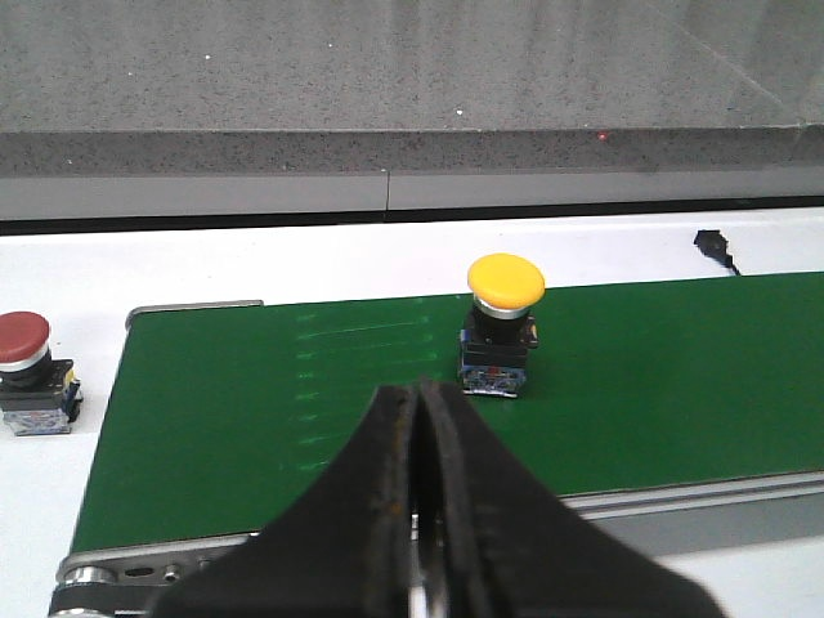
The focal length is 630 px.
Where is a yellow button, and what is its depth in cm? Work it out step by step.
Location: (505, 280)
Opposite edges: (469, 281), (543, 281)
Size in pixels = 543 - 469 = 74 px
True size ~ 3.8 cm
Depth = focal length * true size / size in pixels = 630 * 3.8 / 74 = 32.4 cm
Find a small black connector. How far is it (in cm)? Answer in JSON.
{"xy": [708, 241], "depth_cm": 57.8}
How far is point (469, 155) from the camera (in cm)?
55.4
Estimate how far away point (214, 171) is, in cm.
53.3
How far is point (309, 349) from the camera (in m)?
0.37
